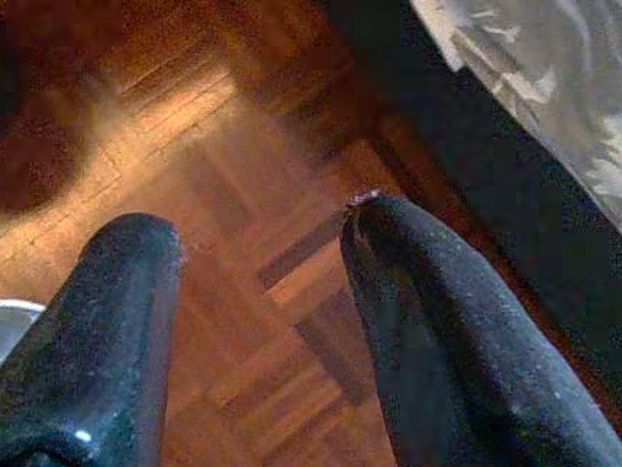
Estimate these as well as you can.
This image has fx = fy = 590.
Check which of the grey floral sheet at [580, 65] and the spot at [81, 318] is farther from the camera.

The grey floral sheet at [580, 65] is the farther one.

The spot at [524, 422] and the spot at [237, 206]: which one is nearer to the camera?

That would be the spot at [524, 422].

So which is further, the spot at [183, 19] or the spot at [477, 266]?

The spot at [183, 19] sits farther back.

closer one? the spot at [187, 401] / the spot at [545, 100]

That's the spot at [545, 100].

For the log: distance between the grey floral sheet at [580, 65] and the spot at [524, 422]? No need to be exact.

roughly 43 cm

